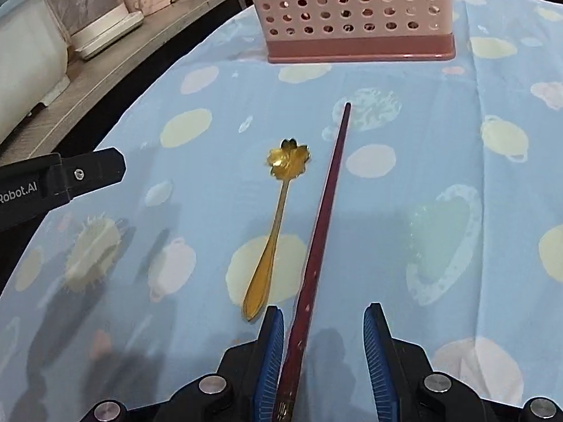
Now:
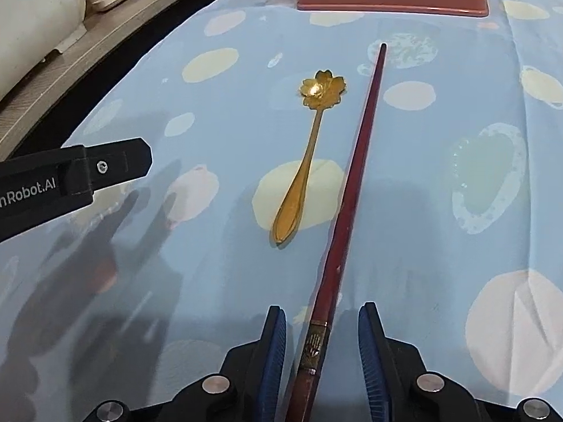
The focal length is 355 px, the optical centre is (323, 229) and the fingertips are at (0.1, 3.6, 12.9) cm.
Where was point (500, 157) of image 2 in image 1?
[455, 222]
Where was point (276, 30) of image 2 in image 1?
[247, 89]
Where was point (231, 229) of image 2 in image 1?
[208, 303]
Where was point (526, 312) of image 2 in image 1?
[472, 377]
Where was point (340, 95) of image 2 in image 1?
[305, 164]
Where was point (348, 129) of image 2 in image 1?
[311, 202]
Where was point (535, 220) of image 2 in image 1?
[486, 286]
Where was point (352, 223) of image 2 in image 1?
[314, 299]
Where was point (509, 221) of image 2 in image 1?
[460, 289]
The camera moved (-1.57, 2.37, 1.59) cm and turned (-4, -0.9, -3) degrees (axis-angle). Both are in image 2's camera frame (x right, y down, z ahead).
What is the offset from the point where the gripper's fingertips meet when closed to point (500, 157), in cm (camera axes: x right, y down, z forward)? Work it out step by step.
Same point in image 1: (455, 222)
Lens distortion: too large to triangulate
Estimated depth ≈ 15.6 cm
Right of the camera ≈ 8.7 cm
Down from the camera ≈ -3.5 cm
From the fingertips = (right, down, depth) - fingertips = (8.7, -3.5, 15.6) - (0.1, 3.6, 12.9) = (8.6, -7.1, 2.7) cm
Would the fingertips close on that exact spot? no
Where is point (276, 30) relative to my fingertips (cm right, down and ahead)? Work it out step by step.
Same point in image 1: (247, 89)
Lens distortion: too large to triangulate
Estimated depth ≈ 27.6 cm
Right of the camera ≈ -4.1 cm
Down from the camera ≈ -17.6 cm
From the fingertips = (right, down, depth) - fingertips = (-4.1, -17.6, 27.6) - (0.1, 3.6, 12.9) = (-4.2, -21.2, 14.7) cm
Would the fingertips close on that exact spot? no
